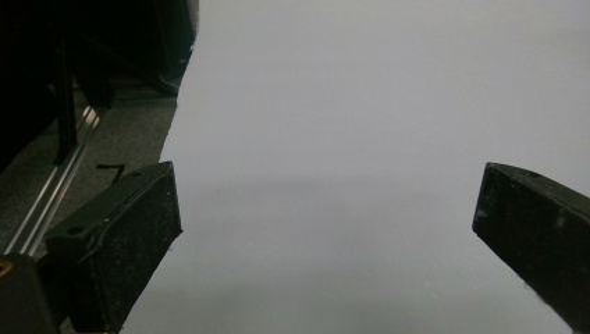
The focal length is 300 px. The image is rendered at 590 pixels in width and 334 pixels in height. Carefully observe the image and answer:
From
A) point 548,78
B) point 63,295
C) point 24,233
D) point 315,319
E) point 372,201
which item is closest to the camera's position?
point 63,295

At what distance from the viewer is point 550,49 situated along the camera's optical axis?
0.32 metres

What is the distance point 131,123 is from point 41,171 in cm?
38.7

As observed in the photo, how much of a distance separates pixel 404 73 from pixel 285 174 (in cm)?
16.5

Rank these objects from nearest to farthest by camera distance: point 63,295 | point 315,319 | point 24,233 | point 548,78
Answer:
point 63,295 < point 315,319 < point 548,78 < point 24,233

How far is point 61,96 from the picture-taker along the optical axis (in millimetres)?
942

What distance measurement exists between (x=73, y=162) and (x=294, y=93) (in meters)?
1.26

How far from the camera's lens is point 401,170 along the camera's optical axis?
0.739 ft

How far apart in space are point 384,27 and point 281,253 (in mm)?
295

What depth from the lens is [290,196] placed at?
21.3 centimetres

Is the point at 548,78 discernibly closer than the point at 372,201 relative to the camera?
No

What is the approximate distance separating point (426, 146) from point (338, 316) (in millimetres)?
146

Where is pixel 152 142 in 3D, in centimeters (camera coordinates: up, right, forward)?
(10.7, -62.2, 131.1)

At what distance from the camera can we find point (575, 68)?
29.5 cm

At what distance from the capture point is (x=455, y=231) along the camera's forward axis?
0.20 metres

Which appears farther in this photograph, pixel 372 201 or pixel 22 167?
pixel 22 167

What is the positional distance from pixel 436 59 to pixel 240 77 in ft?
0.66

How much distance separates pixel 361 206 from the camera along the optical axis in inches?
8.20

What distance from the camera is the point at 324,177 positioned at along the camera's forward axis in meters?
0.22

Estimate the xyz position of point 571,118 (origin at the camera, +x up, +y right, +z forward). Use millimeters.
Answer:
(41, 234, 254)

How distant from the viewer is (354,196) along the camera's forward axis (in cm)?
21.3

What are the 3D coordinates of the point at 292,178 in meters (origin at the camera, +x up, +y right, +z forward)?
(-0.008, -0.002, 0.222)

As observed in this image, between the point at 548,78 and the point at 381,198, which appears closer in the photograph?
the point at 381,198
